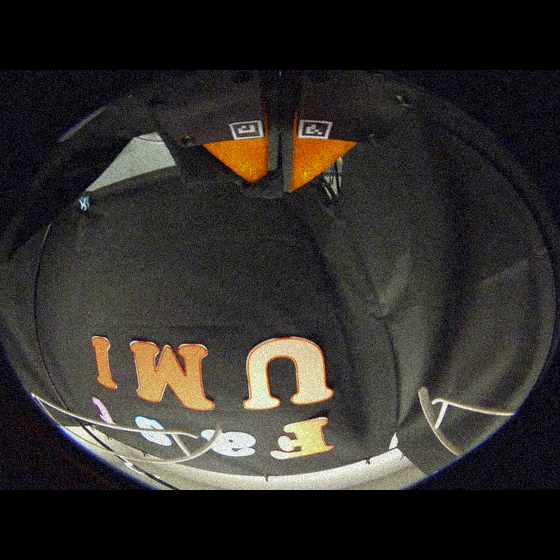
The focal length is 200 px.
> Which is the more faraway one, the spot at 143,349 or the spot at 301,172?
spot at 143,349
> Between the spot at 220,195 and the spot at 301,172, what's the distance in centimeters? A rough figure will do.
89
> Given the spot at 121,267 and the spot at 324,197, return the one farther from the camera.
spot at 324,197
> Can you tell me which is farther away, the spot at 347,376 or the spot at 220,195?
spot at 220,195
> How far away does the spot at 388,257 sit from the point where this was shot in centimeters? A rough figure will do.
62
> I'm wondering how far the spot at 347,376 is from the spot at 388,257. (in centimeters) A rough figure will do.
55
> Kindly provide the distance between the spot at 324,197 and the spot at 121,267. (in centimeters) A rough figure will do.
98
